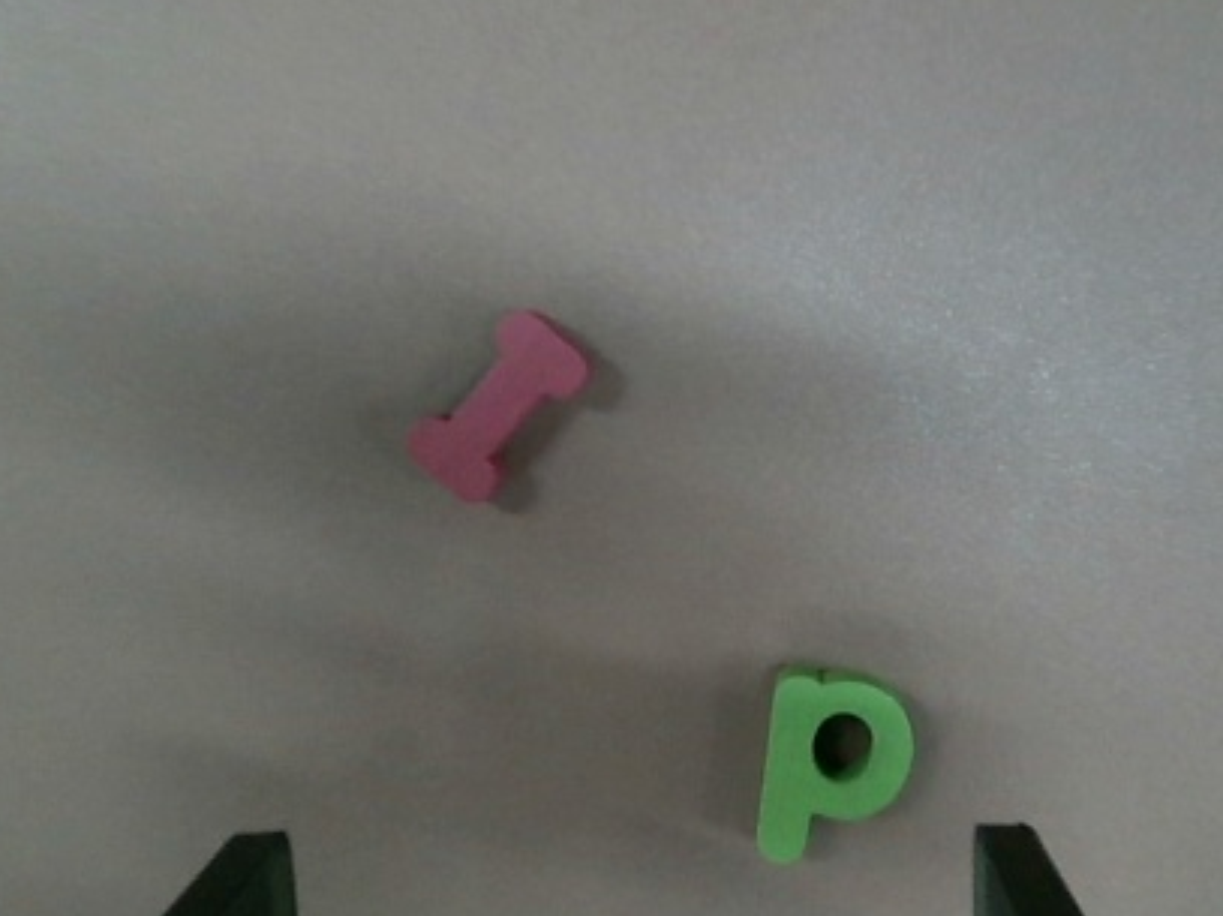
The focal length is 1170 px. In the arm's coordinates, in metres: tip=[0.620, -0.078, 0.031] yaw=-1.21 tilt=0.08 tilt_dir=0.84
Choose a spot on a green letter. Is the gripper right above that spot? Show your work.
Green letter: pixel (809, 785)
Going straight down, the gripper lands at: (656, 757)
Offset right in the image ~ 0.027 m
Offset up in the image ~ -0.003 m
Image right, in the arm's axes = (cos(yaw), sin(yaw)) = (cos(-1.21), sin(-1.21)) = (0.353, -0.936)
Image up, in the arm's axes = (-sin(yaw), cos(yaw)) = (0.936, 0.353)
Move = offset right * image right + offset up * image up = 0.027 * (0.353, -0.936) + (-0.003) * (0.936, 0.353) = (0.007, -0.026) m
Target = tip + move = (0.620, -0.078) + (0.007, -0.026) = (0.627, -0.104) m
Distance to move = sqrt(0.007**2 + (-0.026)**2) = 0.027 m
Lined up (within 0.02 m)? 0.027 >= 0.02, so no
